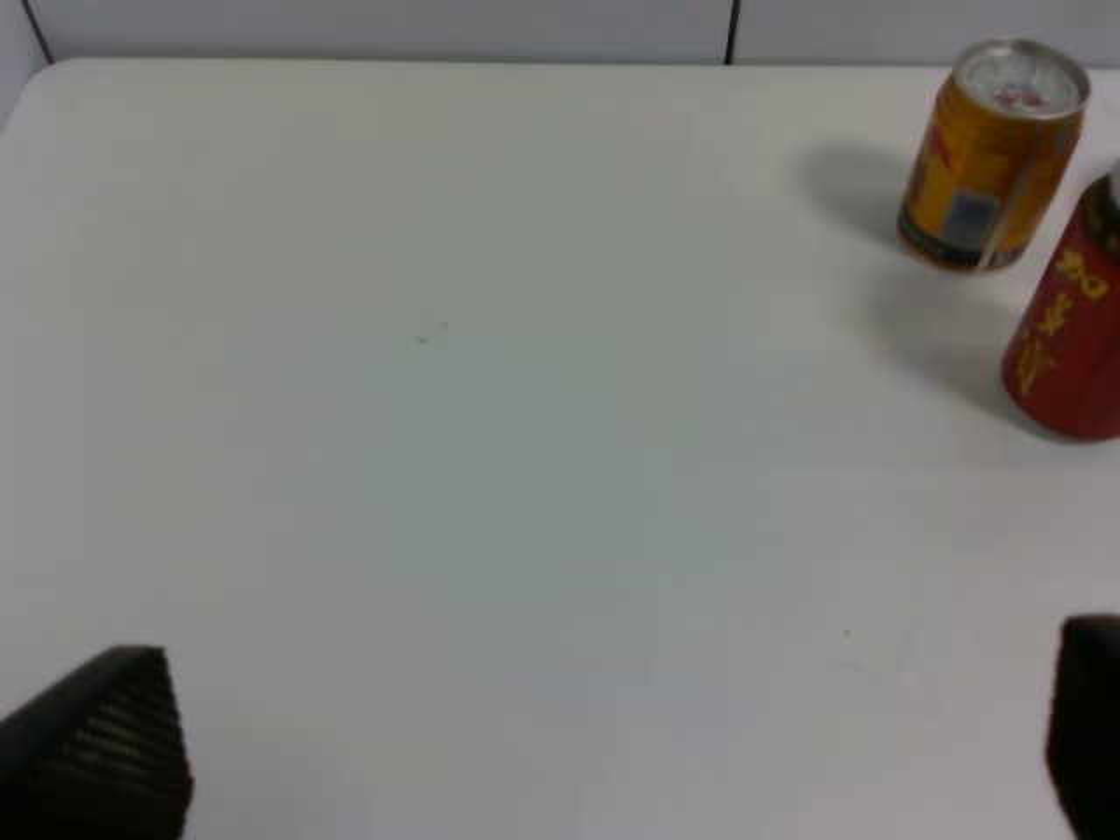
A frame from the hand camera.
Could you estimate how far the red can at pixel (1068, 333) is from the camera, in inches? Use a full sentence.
The range from the camera to the red can at pixel (1068, 333) is 15.9 inches.
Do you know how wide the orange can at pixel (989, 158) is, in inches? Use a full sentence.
Width-wise, the orange can at pixel (989, 158) comes in at 2.4 inches.
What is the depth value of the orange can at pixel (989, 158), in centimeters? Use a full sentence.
The orange can at pixel (989, 158) sits 45.4 centimeters from the camera.
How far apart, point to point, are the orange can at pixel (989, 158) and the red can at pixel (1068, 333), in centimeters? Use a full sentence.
The 3D distance between the orange can at pixel (989, 158) and the red can at pixel (1068, 333) comes to 9.3 centimeters.
